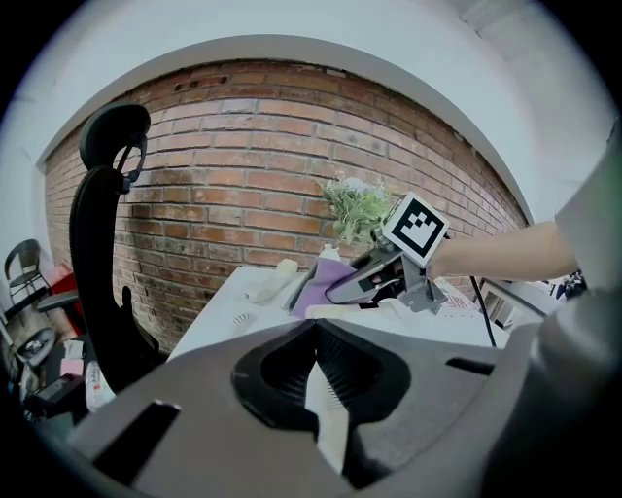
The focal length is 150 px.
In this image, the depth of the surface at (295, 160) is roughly 0.39 meters.
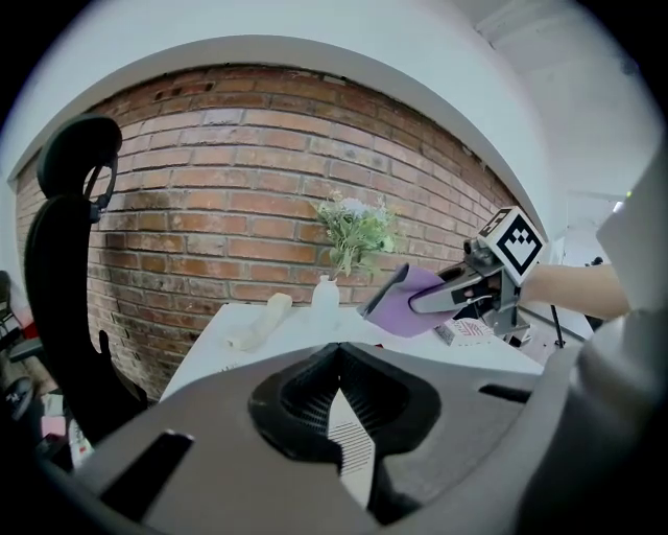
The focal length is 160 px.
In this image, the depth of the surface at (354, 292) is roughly 0.49 meters.
